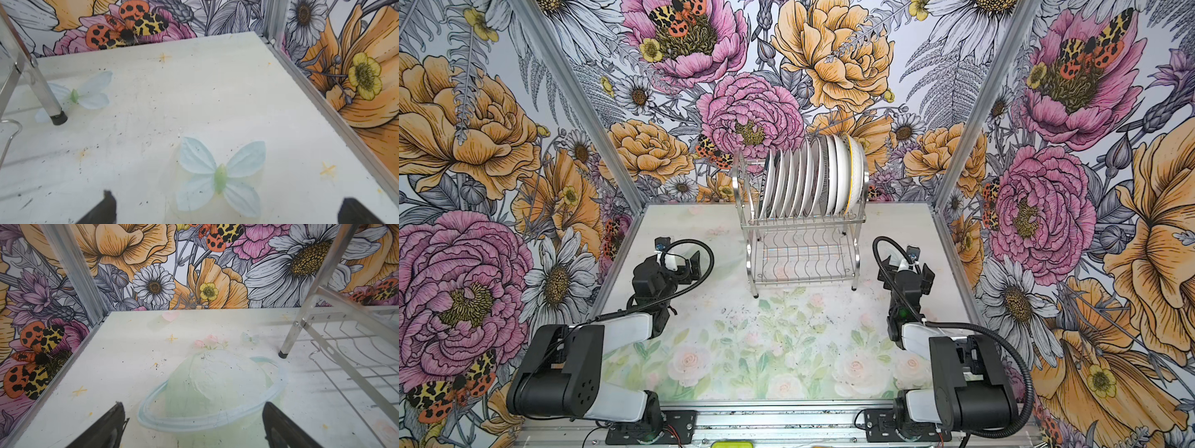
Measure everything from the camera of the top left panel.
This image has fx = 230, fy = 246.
Operator: What is the depth gap between the gripper fingertips and the printed pale butterfly at column 221, row 178, along the approach direction only?
Robot: 116 millimeters.
Operator: State the lateral offset of the printed pale butterfly at column 221, row 178 with respect to the gripper tips.
Robot: Left: 5 millimeters.
